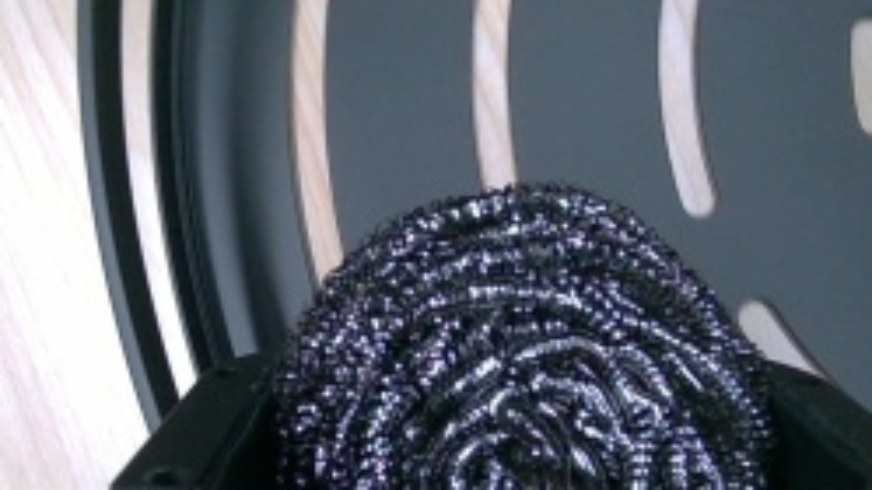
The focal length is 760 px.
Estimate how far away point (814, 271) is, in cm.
16.2
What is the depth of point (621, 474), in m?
0.07
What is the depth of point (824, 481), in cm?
7.2
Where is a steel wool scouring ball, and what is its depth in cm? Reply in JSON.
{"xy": [520, 379], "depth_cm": 6.8}
